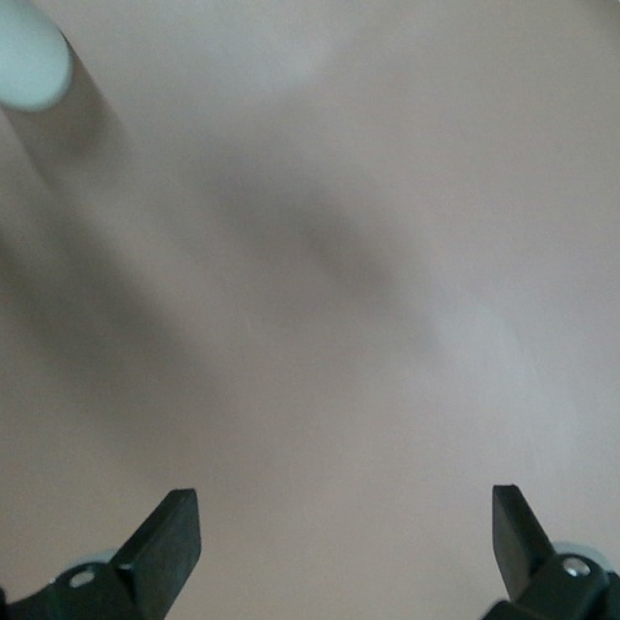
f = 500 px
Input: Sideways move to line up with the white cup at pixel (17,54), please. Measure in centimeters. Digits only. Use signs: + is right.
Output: -24.9
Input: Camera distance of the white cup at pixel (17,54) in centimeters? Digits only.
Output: 35.8
